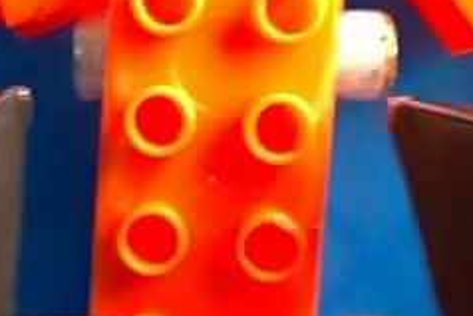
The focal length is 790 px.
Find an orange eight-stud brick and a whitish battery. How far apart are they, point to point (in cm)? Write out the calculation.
Orange eight-stud brick: at (217, 142), depth ≈ 10.5 cm
Whitish battery: at (372, 48), depth ≈ 11.3 cm
Difference in the image plane ≈ 2.6 cm
Depth difference = 11.3 - 10.5 = 0.8 cm
Straight-line distance = sqrt(difference in the image plane^2 + depth difference^2) = sqrt(2.6^2 + 0.8^2) = 2.7 cm
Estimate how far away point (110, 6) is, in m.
0.106
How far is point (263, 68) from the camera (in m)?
0.106
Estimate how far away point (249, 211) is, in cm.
10.5
